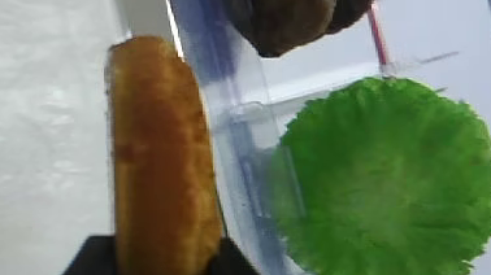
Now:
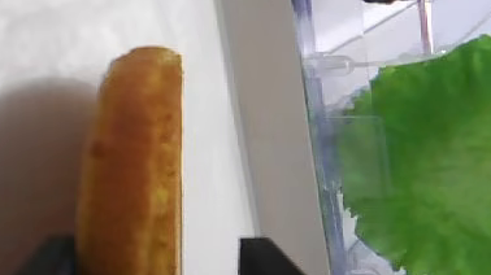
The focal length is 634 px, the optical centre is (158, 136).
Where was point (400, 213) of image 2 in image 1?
[322, 232]
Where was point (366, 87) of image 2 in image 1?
[279, 126]
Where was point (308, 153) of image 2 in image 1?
hidden
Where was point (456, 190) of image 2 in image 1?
[365, 209]
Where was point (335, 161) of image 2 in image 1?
[267, 191]
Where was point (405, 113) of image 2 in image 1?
[314, 145]
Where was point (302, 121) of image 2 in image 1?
hidden
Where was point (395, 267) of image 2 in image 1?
out of view
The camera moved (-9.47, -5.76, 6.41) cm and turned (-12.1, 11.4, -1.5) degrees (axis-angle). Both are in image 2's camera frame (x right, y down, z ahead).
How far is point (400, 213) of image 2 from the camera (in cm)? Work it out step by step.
Match in image 1: (322, 232)
Lens distortion: small
With the camera's turn undone = (322, 232) rotated by (12.1, -11.4, 1.5) degrees = (190, 99)
Disparity in x = 190 − 400 = -210 px
Pixels from centre = 190 − 158 = 32 px
Depth = (focal length × move right − pixels from centre × move ahead) / disparity = (634 × (-9.47) − 32 × 6.41) / (-210) = (-6003.98 − 205.12) / (-210) = -6209.1 / (-210) = 29.6 cm
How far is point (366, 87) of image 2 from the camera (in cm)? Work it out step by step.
Match in image 1: (279, 126)
Lens distortion: small
With the camera's turn undone = (279, 126) rotated by (12.1, -11.4, 1.5) degrees = (154, -8)
Disparity in x = 154 − 366 = -212 px
Pixels from centre = 154 − 158 = -4 px
Depth = (focal length × move right − pixels from centre × move ahead) / disparity = (634 × (-9.47) − (-4) × 6.41) / (-212) = (-6003.98 − (-25.64)) / (-212) = -5978.34 / (-212) = 28.2 cm
